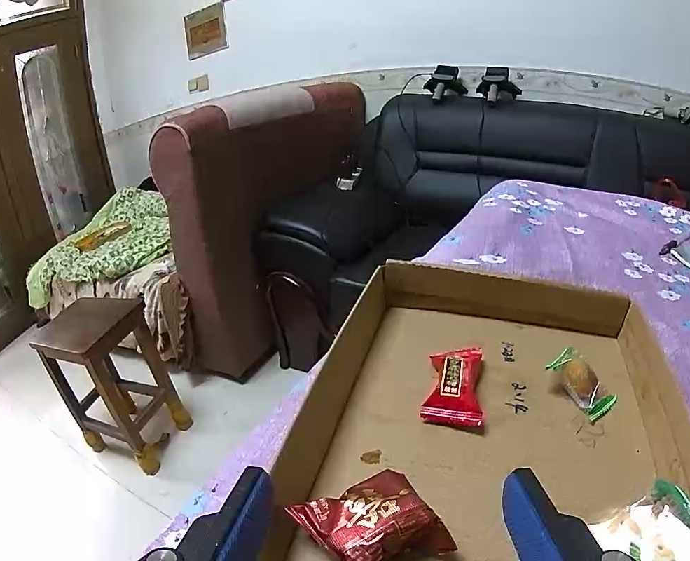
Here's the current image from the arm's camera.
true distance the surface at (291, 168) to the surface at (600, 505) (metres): 1.42
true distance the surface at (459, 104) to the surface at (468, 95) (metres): 0.14
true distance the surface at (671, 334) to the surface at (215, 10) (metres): 2.49
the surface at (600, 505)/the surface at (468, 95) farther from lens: surface at (468, 95)
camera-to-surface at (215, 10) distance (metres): 1.96
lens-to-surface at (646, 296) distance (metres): 0.35
